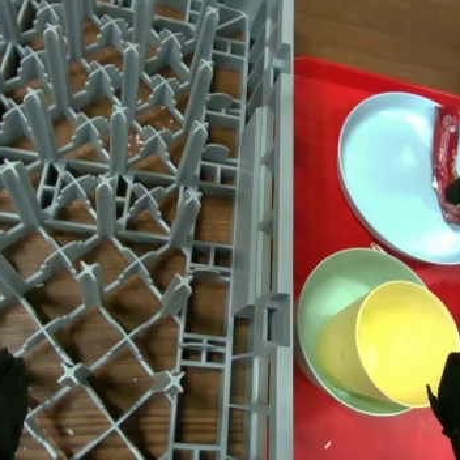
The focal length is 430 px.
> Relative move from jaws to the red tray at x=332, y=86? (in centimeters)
Right by 10.4 centimetres; up by 0.8 centimetres; forward by 39.5 centimetres
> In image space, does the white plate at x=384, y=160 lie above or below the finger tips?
Above
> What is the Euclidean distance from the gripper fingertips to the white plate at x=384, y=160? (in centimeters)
~37.4 centimetres
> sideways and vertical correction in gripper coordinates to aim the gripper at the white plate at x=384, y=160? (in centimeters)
Right by 15.1 centimetres; down by 5.4 centimetres
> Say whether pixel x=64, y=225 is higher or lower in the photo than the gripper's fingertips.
Higher
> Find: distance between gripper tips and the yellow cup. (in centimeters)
~25.9 centimetres
